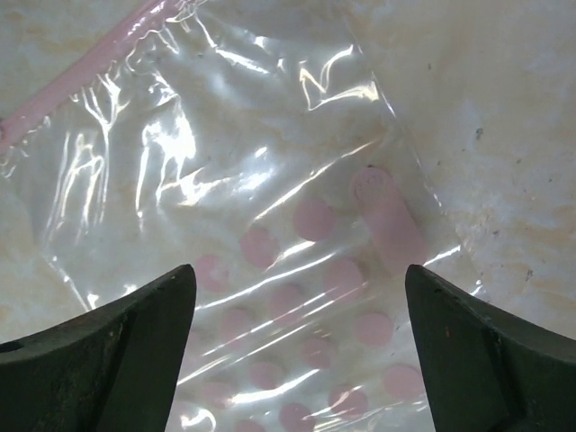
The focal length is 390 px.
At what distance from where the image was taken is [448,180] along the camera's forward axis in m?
0.213

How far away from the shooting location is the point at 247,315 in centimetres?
26.4

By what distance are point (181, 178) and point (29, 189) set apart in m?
0.123

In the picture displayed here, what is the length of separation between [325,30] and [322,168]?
0.077m

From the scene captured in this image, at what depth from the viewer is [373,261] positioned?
0.233 meters

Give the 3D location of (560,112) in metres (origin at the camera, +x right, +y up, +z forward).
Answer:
(0.140, 0.053, 0.191)

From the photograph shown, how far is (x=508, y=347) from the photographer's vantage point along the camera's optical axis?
0.074 m

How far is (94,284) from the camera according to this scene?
0.293 metres

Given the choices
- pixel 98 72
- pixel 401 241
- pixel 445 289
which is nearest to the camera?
pixel 445 289

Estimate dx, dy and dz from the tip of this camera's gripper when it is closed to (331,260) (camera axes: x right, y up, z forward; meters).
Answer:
(0.022, -0.006, 0.092)

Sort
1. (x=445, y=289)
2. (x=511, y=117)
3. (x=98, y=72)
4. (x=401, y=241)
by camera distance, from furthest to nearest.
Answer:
(x=98, y=72)
(x=401, y=241)
(x=511, y=117)
(x=445, y=289)

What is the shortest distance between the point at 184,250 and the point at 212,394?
0.360 ft

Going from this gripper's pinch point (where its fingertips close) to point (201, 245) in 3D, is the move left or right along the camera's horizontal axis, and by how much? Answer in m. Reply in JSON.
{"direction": "left", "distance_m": 0.062}

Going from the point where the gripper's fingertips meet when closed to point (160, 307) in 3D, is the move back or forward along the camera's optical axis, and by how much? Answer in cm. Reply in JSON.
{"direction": "back", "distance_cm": 3.6}

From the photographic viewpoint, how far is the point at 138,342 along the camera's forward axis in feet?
0.325

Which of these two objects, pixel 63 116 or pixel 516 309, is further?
pixel 63 116

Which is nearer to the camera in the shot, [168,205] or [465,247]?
[465,247]

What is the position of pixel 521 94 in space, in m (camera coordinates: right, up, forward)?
(0.121, 0.063, 0.194)

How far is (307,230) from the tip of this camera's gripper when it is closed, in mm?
93

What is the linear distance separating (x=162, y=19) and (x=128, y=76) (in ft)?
0.136

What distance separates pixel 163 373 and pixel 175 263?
0.159m

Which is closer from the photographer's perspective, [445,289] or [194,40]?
[445,289]

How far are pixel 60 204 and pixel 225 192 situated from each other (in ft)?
0.419

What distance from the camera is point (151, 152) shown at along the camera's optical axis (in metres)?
0.258

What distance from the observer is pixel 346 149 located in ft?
0.736

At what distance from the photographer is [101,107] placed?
26.1 centimetres

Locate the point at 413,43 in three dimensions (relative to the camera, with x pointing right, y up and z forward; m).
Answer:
(0.067, 0.092, 0.204)
